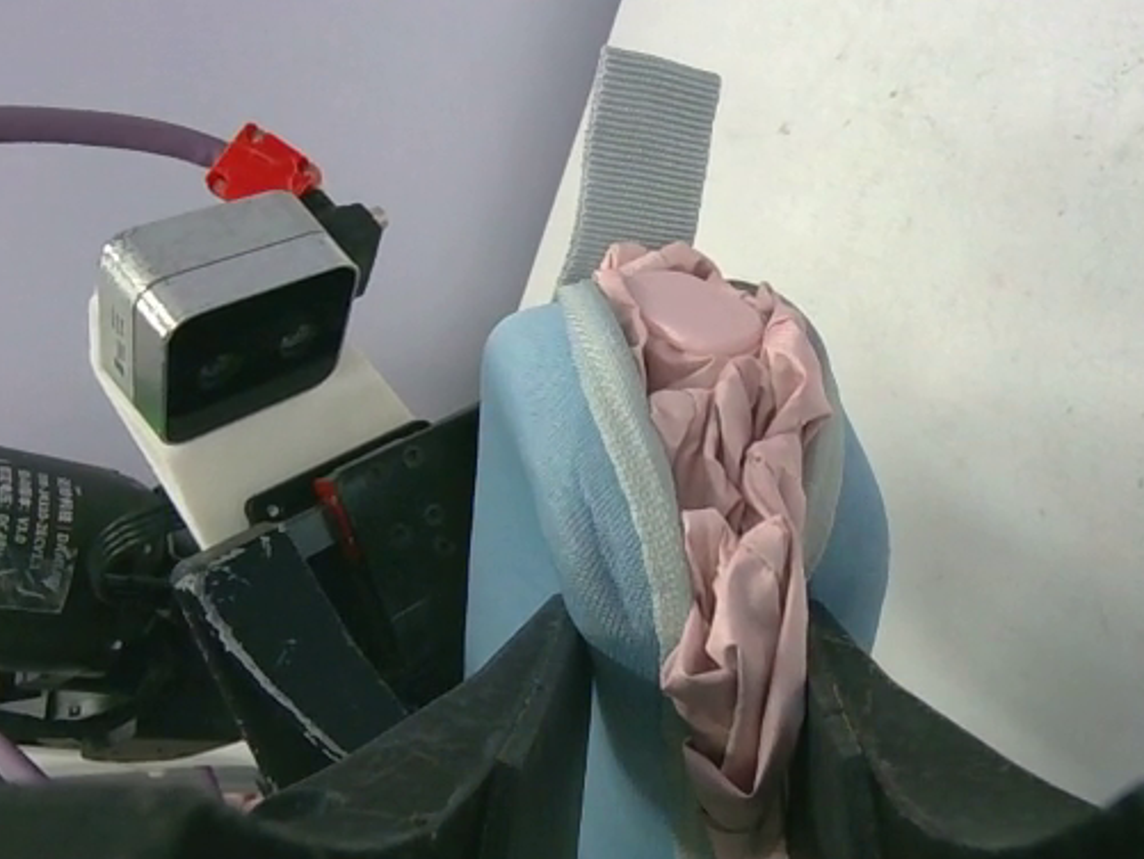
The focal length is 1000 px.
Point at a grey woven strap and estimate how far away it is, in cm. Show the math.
Position in the image: (654, 97)
Edge pixels: (584, 165), (701, 186)
Span in the image = √((701 − 584)² + (186 − 165)²) = 119 px
Real span ≈ 1.9 cm
Distance = focal length × real span ÷ span in the image = 1000 × 1.9 ÷ 119 = 16.0 cm
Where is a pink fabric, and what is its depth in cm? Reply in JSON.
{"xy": [729, 359], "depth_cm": 13.0}
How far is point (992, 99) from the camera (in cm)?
37.7
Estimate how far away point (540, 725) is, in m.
0.099
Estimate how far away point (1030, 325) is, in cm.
34.9
